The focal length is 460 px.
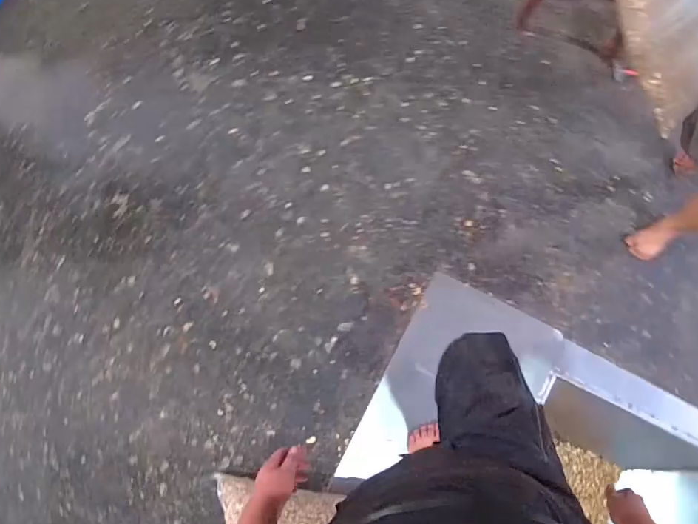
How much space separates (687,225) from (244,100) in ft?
5.085

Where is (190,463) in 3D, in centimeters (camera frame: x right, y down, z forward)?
(-52.3, 61.8, 127.9)

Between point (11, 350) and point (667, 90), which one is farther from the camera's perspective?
point (11, 350)

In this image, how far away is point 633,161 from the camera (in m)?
1.414

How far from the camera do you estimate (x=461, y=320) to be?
1348mm

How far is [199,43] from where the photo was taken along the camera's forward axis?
1561 millimetres

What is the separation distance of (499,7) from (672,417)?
5.501 ft

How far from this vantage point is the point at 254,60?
157.7 cm

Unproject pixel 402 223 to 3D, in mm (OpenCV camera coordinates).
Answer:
(166, -120, 1422)

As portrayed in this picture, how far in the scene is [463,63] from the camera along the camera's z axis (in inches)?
59.52

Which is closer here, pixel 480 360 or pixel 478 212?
pixel 480 360

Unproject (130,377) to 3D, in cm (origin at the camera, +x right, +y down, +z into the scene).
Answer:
(-73.2, 36.2, 134.9)

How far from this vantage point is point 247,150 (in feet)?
4.939

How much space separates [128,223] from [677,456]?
2153 millimetres

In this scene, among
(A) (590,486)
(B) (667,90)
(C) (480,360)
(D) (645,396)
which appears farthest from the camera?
(A) (590,486)

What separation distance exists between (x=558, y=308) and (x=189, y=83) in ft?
5.039

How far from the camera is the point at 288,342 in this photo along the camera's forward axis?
1372mm

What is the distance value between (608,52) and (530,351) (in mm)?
1227

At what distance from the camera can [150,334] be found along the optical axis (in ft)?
4.515

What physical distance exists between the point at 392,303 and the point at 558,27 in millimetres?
1244

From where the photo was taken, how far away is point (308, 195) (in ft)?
4.783

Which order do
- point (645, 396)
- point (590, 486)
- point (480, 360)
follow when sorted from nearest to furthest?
point (480, 360)
point (645, 396)
point (590, 486)
